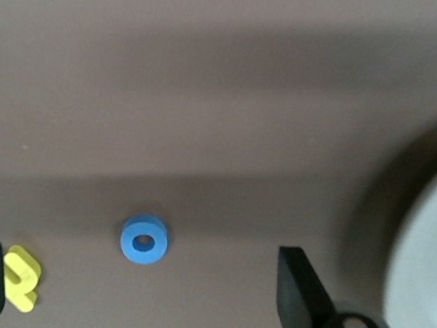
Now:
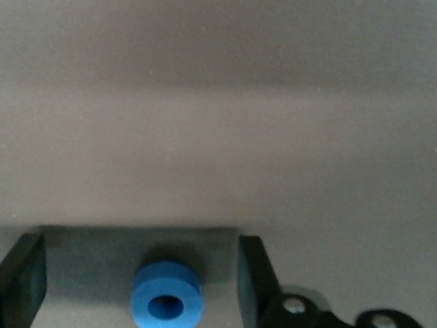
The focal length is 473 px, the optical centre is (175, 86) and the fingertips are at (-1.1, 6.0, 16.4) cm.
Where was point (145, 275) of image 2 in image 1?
[131, 221]
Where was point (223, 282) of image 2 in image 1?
[184, 228]
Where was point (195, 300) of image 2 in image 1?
[162, 239]
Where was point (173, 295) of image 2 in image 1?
[149, 235]
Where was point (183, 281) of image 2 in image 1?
[155, 225]
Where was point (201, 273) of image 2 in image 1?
[167, 221]
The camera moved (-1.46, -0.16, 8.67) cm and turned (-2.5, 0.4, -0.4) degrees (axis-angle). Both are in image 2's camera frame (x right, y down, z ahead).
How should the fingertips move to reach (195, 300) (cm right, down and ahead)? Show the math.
In image 1: (162, 239)
Lens distortion: small
With the camera's turn undone = (162, 239) rotated by (2.5, -0.4, 0.4) degrees = (158, 216)
Disparity in y = 216 − 300 = -84 px
Pixels from centre = 216 − 86 = 130 px
Depth = (focal length × move down − pixels from centre × move ahead) ÷ disparity = (473 × (-0.16) − 130 × 8.67) ÷ (-84) = (-75.68 − 1127.1) ÷ (-84) = -1202.78 ÷ (-84) = 14.3 cm
Right of the camera = (x − centre x) × depth ÷ focal length = (195 − 175) × 14.3 ÷ 473 = 0.6 cm
Down from the camera = (y − centre y) × depth ÷ focal length = (300 − 86) × 14.3 ÷ 473 = 6.5 cm
From the fingertips = (right, down, depth) − fingertips = (0.6, 6.5, 14.3) − (-1.1, 6.0, 16.4) = (1.7, 0.5, -2.1) cm
Would closing now pinch that exact spot? yes
